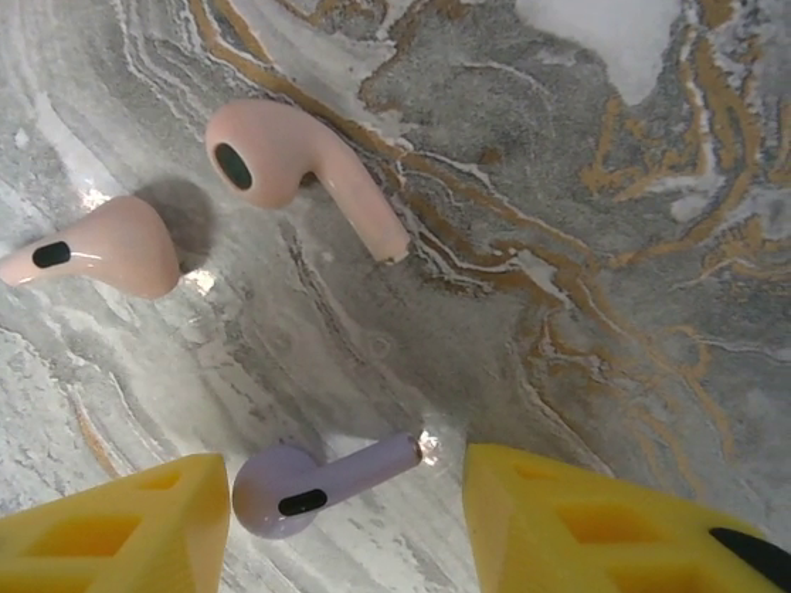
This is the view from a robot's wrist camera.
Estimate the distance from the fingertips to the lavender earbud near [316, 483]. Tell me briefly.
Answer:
The fingertips are 0.008 m from the lavender earbud near [316, 483].
